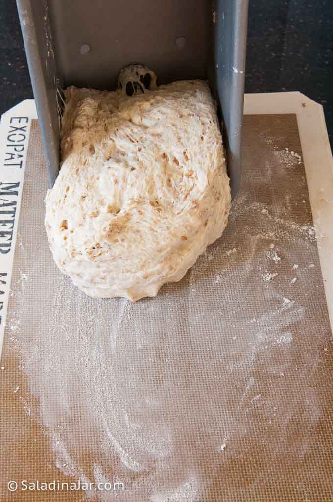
Is the bread dough at less than 100 centimetres from the camera? Answer yes or no.
Yes.
The spot at column 157, row 266 is how far from the camera?
Approximately 71.0 centimetres.
Could you work out the distance between the bread dough located at column 137, row 187 and the spot at column 157, row 266?
Approximately 6.8 centimetres.
Can you tell if the spot at column 127, row 197 is more than 30 centimetres away from the camera? Answer yes or no.
Yes.
The spot at column 90, row 91 is how far from the camera?
Approximately 78.9 centimetres.
